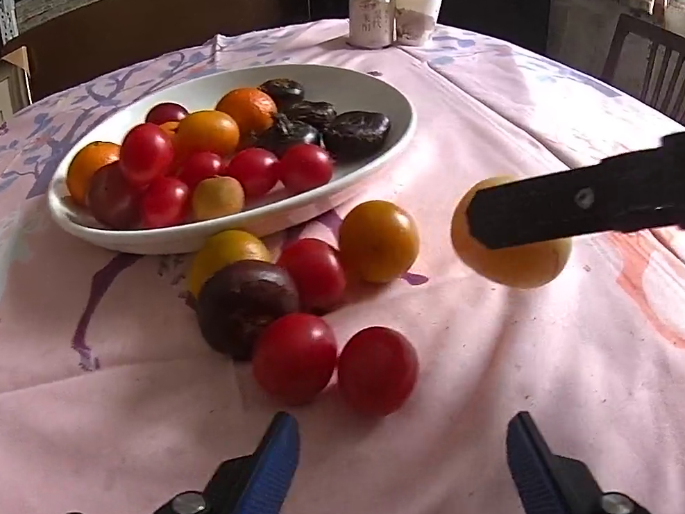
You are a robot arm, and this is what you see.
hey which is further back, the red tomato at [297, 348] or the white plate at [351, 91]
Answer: I think the white plate.
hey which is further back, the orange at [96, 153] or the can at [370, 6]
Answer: I think the can.
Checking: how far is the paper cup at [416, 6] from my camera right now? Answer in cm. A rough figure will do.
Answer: Depth: 49 cm.
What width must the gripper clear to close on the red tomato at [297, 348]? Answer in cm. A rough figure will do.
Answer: It measures about 3 cm.
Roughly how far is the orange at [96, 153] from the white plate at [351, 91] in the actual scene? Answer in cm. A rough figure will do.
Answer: Roughly 20 cm in a straight line.
